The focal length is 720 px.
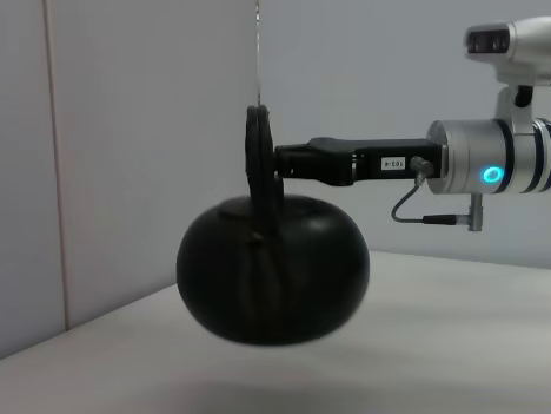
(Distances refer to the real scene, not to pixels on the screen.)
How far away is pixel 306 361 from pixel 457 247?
1.344 ft

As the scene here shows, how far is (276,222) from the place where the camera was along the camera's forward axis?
1.476ft

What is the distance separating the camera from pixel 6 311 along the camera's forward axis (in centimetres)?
61.2

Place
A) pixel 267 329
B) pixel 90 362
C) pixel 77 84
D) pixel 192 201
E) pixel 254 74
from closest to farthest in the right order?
1. pixel 267 329
2. pixel 90 362
3. pixel 77 84
4. pixel 192 201
5. pixel 254 74

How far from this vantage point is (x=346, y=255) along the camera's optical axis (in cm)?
46.0

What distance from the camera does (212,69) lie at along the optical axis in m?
0.897

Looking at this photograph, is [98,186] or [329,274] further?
[98,186]

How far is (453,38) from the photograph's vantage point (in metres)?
0.892

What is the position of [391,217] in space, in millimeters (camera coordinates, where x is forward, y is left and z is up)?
(973, -155, -14)

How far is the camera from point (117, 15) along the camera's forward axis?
720 mm

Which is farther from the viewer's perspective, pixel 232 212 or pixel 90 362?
pixel 90 362

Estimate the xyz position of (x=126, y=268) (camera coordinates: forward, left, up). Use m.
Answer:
(0.761, 0.159, -0.066)

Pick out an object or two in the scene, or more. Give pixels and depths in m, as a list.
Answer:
- handle (260, 165): 0.441 m
- pale wall (105, 100): 0.711 m
- teapot (276, 271): 0.441 m

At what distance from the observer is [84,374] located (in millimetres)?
574

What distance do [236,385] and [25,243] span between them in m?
0.230

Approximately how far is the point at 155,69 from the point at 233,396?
0.403 metres

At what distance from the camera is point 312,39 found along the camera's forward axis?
0.972 metres

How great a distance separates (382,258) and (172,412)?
1.607ft
